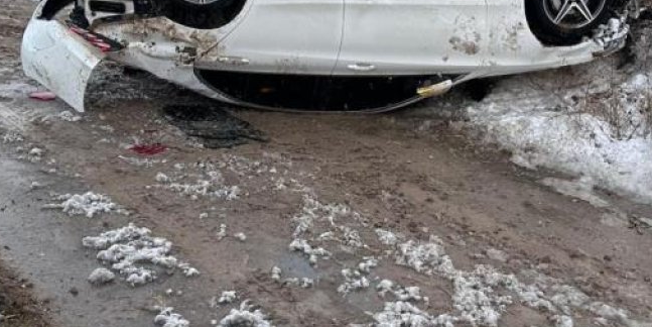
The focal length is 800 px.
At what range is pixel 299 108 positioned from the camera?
18.4 ft

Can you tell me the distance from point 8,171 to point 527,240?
2898 millimetres

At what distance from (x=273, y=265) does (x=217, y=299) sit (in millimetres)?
367

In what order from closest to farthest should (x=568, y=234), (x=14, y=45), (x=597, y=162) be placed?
(x=568, y=234) → (x=597, y=162) → (x=14, y=45)

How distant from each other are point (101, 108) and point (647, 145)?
3.67m

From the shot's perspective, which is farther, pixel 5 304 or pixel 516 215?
pixel 516 215

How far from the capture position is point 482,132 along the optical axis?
17.7 ft

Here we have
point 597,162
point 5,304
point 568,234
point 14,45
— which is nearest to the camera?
point 5,304

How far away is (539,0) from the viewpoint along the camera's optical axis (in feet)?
17.3

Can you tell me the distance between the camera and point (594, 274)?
372cm

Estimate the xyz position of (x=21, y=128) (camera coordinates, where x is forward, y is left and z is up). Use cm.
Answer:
(525, 194, 23)

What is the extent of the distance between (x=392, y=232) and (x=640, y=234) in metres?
1.33

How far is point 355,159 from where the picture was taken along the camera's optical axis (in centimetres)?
493

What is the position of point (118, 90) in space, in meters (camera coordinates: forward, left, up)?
(6.03, 1.53, 0.55)

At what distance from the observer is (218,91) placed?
5.49 meters

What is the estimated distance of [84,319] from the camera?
3.27 m

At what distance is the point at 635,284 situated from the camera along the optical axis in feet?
12.0

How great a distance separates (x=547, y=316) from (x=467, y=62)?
2388mm

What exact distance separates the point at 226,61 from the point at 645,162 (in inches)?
107

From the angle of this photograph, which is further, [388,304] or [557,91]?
[557,91]

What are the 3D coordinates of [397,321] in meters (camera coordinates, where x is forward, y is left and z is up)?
(3.26, -0.29, -0.64)

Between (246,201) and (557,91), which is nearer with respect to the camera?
(246,201)

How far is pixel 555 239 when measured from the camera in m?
4.05
